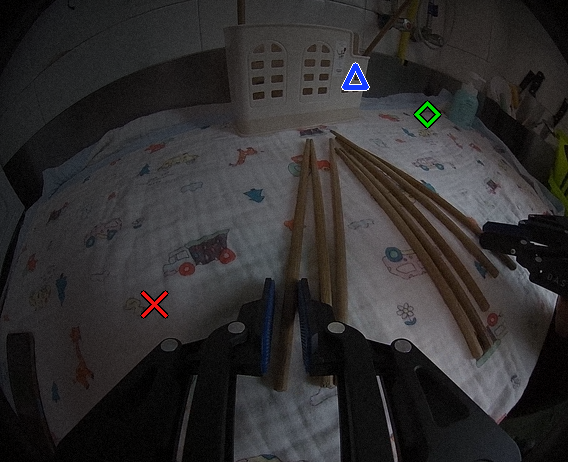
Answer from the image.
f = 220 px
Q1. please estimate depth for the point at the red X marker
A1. about 11.6 cm

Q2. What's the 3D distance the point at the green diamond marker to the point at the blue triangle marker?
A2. about 26.3 cm

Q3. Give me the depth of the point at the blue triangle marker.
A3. about 23.8 cm

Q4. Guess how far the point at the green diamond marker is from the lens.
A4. about 36.9 cm

